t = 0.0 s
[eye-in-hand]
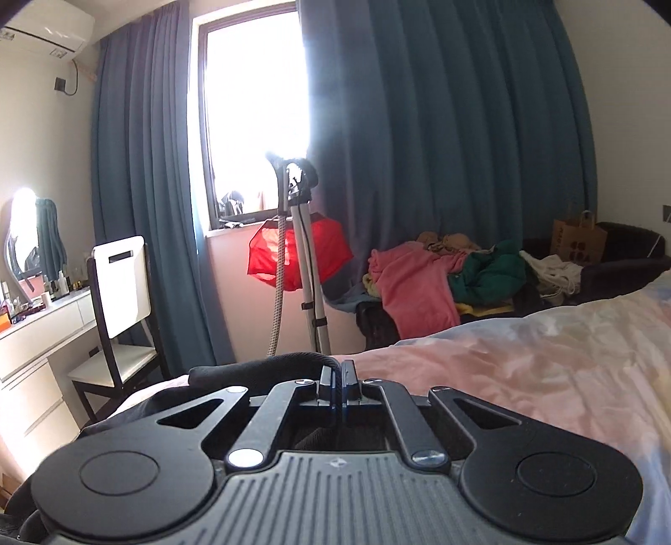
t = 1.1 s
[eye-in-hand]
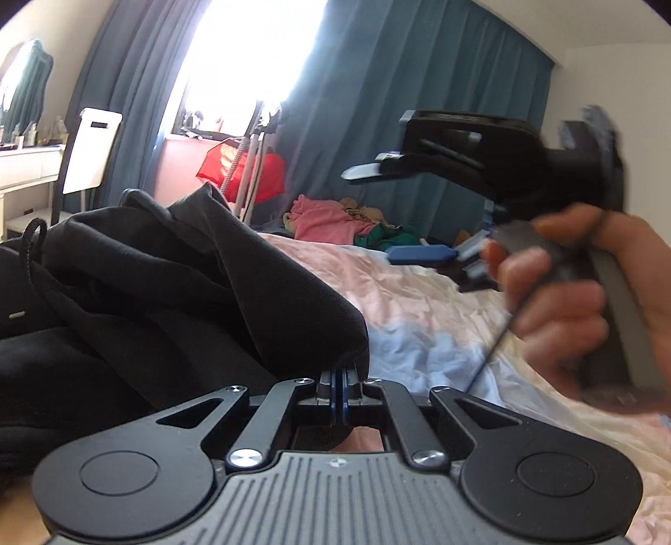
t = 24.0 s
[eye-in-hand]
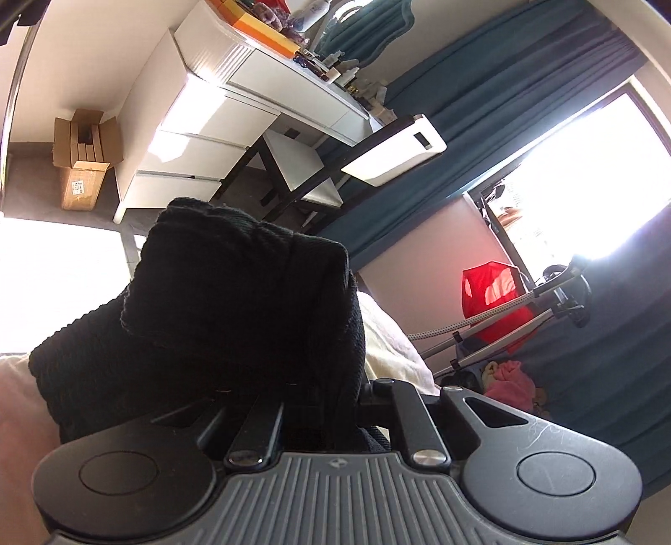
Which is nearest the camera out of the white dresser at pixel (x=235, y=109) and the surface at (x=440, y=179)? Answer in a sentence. Of the white dresser at pixel (x=235, y=109) and the surface at (x=440, y=179), the shallower in depth is the white dresser at pixel (x=235, y=109).
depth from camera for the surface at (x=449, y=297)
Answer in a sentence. In camera coordinates, the surface at (x=449, y=297) has a depth of 1.73 meters.
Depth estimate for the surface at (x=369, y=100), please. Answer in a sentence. The range from the camera to the surface at (x=369, y=100) is 1.36 meters.
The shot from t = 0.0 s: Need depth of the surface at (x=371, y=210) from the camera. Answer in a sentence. Along the camera's viewing axis, the surface at (x=371, y=210) is 1.61 meters out.
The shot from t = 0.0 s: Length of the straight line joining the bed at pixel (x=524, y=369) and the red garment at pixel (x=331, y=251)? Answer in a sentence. A string stretched from the bed at pixel (x=524, y=369) to the red garment at pixel (x=331, y=251) would measure 1.00 meters.
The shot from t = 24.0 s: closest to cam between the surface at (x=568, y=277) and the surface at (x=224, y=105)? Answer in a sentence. Looking at the surface at (x=568, y=277) and the surface at (x=224, y=105), what sits nearer the lens is the surface at (x=224, y=105).
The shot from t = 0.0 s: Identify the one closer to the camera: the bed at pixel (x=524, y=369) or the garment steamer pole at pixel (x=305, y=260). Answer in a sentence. For the bed at pixel (x=524, y=369) versus the garment steamer pole at pixel (x=305, y=260), closer to the camera is the bed.
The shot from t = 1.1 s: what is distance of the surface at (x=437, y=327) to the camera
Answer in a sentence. The image puts the surface at (x=437, y=327) at a depth of 0.54 meters.
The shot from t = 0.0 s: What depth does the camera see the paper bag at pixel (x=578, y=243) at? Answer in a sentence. In camera coordinates, the paper bag at pixel (x=578, y=243) has a depth of 1.36 meters.
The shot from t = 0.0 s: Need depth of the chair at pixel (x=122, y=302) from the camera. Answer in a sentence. From the lens, the chair at pixel (x=122, y=302) is about 1.10 meters away.
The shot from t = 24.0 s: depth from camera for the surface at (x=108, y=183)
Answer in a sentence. The surface at (x=108, y=183) sits 0.99 meters from the camera.
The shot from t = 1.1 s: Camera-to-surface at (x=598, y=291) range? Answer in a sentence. The surface at (x=598, y=291) sits 0.11 meters from the camera.
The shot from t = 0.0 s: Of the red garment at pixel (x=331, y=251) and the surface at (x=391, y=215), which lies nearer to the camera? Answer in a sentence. For the red garment at pixel (x=331, y=251) versus the surface at (x=391, y=215), closer to the camera is the red garment at pixel (x=331, y=251).
